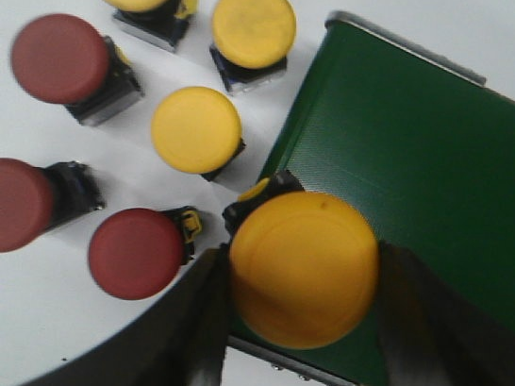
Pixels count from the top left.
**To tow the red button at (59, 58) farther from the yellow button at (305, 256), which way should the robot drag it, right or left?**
left

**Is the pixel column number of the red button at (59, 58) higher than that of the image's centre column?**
no

